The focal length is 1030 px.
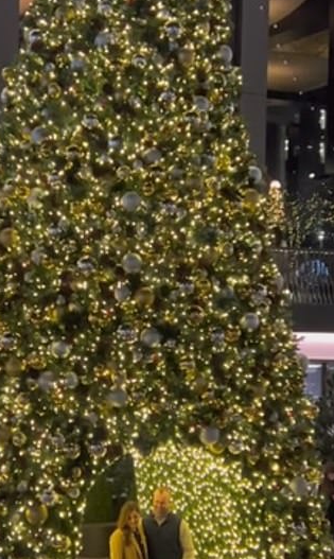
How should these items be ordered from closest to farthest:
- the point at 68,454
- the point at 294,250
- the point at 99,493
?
the point at 68,454 < the point at 99,493 < the point at 294,250

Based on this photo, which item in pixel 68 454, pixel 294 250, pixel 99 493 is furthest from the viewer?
pixel 294 250

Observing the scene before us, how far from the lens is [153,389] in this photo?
773 cm

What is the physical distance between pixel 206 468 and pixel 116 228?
8.43 feet

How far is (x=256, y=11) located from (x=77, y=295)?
48.8 ft

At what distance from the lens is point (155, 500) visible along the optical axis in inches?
331

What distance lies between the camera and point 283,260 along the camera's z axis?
723 inches

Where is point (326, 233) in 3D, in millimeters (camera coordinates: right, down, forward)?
(3579, -1031, 23399)

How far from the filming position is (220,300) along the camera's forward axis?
795cm

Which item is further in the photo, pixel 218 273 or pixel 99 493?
pixel 99 493

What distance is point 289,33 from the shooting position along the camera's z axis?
84.4 feet

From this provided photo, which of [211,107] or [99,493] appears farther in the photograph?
[99,493]

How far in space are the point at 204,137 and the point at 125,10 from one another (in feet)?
3.78

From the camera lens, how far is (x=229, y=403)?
7882 millimetres

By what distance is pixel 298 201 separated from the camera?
25448mm

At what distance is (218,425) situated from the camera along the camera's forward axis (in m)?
7.84

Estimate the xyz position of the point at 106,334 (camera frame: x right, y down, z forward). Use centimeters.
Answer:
(-45, 41, 769)

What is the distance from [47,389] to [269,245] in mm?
2267

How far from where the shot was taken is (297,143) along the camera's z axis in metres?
29.9

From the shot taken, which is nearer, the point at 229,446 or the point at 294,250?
the point at 229,446

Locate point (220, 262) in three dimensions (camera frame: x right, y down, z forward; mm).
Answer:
(409, -132, 7986)

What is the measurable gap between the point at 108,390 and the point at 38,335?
657 mm

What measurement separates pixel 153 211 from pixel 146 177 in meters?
0.26
